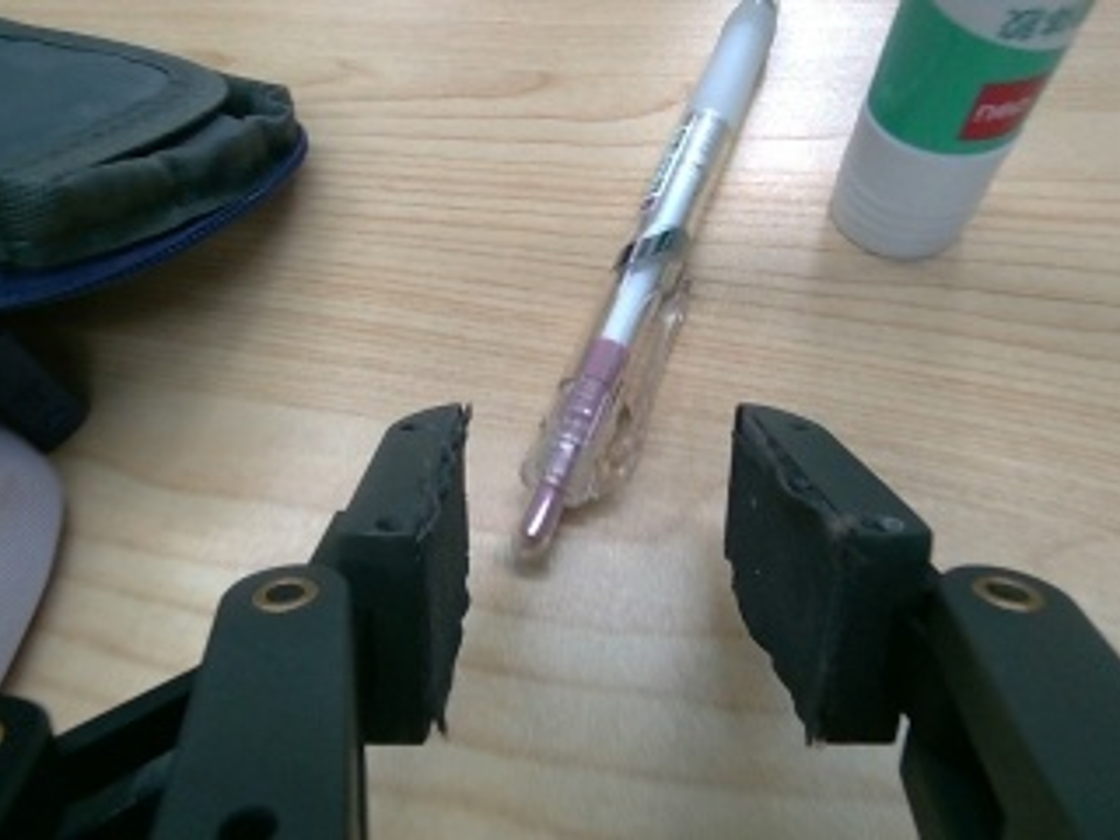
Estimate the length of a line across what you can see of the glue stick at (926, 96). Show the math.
Physical size ≈ 2.3 cm
Endpoints: (880, 70), (1008, 142)
Size in the image = sqrt((1008 - 880)^2 + (142 - 70)^2) = 147 px
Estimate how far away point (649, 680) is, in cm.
11.2
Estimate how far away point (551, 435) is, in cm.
12.5
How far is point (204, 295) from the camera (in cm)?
15.5
